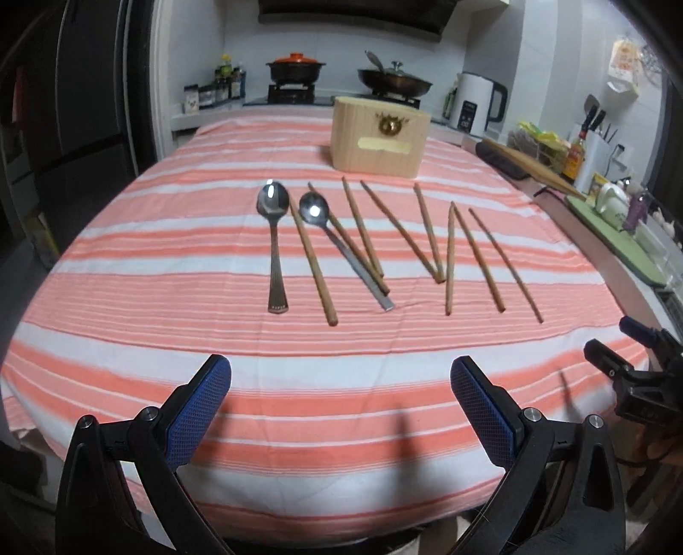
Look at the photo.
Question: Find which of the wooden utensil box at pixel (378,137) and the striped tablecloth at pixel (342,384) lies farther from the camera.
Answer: wooden utensil box

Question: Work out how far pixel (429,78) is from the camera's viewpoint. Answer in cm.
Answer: 104.0

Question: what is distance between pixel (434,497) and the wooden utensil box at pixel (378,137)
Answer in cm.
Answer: 46.3

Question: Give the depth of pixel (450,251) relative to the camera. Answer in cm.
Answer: 28.5

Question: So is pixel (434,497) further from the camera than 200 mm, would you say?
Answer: no

